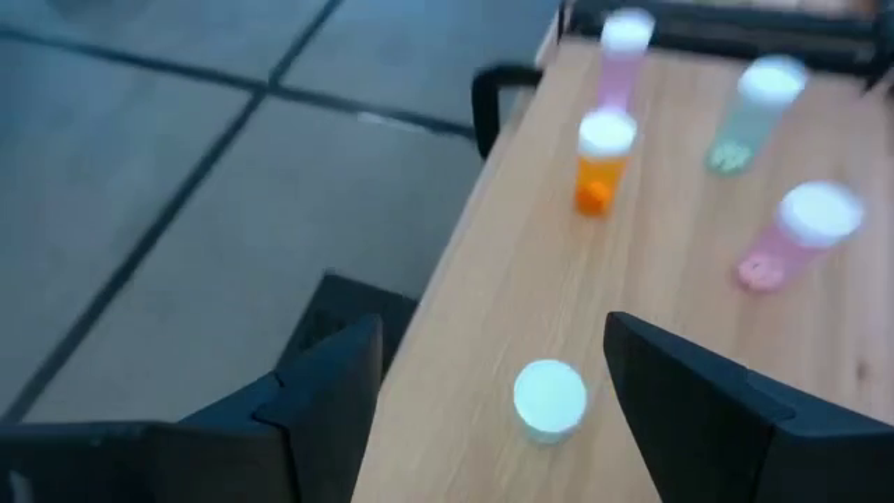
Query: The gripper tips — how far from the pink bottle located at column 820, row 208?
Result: ~16.8 centimeters.
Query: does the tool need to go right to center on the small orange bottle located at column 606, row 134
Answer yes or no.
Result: Yes.
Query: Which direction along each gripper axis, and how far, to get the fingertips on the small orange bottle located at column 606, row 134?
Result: Right: 6.5 centimeters / up: 3.6 centimeters / forward: 13.2 centimeters.
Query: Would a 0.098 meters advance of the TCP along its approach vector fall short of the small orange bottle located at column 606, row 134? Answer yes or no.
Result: Yes.
